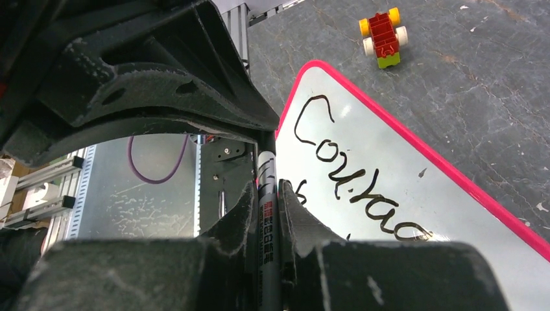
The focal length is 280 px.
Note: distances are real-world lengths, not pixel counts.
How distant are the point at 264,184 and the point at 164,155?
0.530 metres

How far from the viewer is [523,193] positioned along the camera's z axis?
0.320 m

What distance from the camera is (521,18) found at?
15.39 inches

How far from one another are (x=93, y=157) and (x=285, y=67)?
55.2 cm

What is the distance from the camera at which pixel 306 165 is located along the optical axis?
0.276 meters

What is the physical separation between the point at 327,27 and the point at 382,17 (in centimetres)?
11.1

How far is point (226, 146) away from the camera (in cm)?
52.8

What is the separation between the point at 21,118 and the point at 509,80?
1.608 feet

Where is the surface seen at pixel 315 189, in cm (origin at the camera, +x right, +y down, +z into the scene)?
(4.0, 3.2, 27.0)

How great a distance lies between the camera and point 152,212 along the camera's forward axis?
56.4cm

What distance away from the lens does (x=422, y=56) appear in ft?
1.424

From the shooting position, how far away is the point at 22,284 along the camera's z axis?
771mm

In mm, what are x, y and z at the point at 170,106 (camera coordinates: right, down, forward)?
(-41, -20, 111)

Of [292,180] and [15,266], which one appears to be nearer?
[292,180]

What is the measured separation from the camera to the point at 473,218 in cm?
16.3

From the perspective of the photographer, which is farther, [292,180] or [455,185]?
[292,180]

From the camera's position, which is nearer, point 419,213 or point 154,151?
point 419,213
